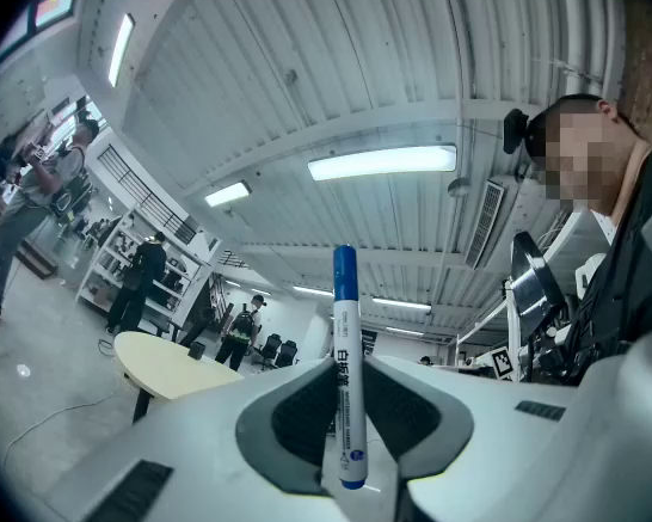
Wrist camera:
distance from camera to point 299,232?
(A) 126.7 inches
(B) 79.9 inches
(A) 126.7 inches
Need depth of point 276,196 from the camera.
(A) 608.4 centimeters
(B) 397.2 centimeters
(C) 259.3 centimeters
(C) 259.3 centimeters
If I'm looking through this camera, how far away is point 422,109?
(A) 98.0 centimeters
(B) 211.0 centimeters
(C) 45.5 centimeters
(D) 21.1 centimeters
(A) 98.0 centimeters
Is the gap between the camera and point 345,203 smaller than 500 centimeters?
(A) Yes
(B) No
(A) Yes
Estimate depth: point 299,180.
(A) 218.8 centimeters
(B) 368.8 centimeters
(A) 218.8 centimeters
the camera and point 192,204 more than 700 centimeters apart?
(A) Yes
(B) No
(B) No
